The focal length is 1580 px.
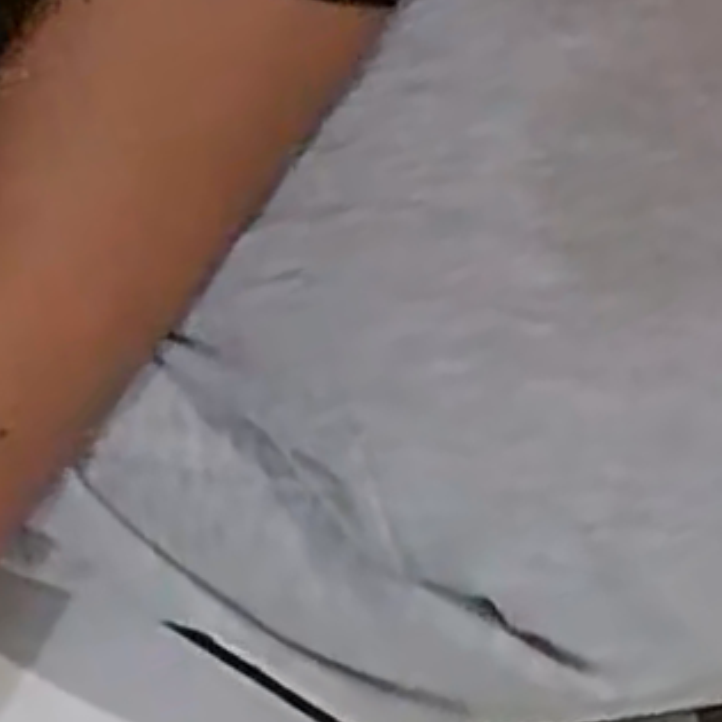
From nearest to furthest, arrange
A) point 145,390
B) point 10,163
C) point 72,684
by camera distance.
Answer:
point 10,163 < point 145,390 < point 72,684

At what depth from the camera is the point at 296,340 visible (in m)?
0.34

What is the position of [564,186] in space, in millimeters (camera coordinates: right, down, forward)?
(43, -37, 343)

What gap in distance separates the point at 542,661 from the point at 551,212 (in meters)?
0.10

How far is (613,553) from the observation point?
0.33m

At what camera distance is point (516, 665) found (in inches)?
13.71

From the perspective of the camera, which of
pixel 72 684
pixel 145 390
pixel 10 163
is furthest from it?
pixel 72 684

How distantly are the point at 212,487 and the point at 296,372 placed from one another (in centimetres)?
4.1

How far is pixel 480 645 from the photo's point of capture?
34.9 cm

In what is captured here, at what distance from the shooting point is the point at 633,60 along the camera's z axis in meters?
0.36

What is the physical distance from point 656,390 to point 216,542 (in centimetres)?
10.7

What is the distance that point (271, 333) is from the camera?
0.35 metres

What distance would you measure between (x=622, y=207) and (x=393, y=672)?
12.0cm

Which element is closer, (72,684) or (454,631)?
(454,631)

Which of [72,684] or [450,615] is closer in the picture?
[450,615]

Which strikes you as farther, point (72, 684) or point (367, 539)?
point (72, 684)

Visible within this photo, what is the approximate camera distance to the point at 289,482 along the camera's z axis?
35.8 cm

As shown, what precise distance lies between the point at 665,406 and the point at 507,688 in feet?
0.26

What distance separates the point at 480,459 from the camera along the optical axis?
1.091 feet

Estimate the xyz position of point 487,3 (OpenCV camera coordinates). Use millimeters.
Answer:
(28, -80, 360)

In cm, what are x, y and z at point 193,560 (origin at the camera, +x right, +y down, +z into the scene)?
(-3.9, 4.7, 37.1)

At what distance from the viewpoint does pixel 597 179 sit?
1.134 ft

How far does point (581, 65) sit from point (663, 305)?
0.06 metres
